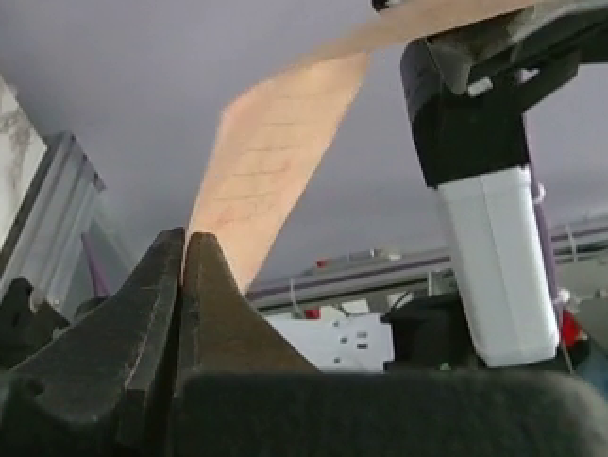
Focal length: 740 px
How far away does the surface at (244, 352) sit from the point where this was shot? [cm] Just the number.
8.7
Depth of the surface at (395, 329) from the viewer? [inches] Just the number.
23.4
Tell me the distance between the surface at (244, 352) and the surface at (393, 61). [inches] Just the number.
27.5
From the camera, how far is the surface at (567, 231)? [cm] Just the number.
89.4
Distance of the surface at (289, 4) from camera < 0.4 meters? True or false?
false
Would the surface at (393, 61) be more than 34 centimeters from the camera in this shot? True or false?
true
